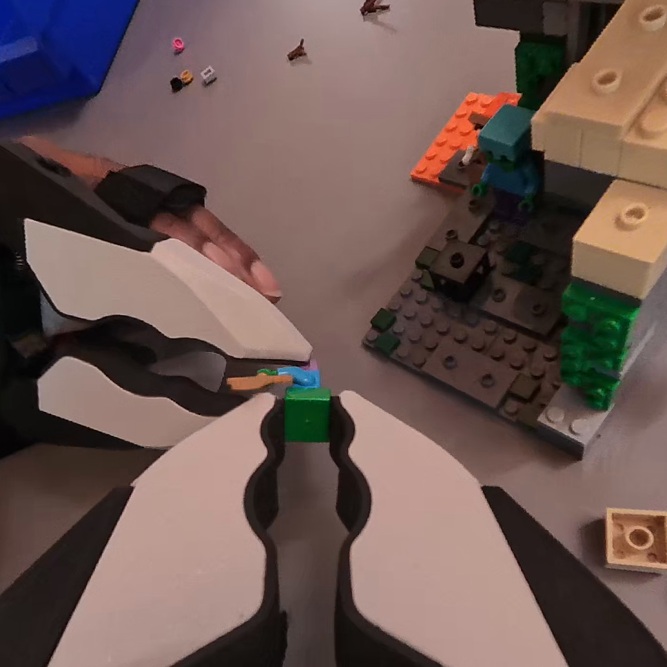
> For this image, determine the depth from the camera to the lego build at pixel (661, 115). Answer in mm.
110 mm.
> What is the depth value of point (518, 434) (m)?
0.185 m.
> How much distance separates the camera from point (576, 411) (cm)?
16.6 cm.
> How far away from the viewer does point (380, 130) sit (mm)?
288 mm.
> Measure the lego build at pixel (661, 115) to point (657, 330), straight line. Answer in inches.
2.7 in.
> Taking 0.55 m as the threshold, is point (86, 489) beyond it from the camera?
No.
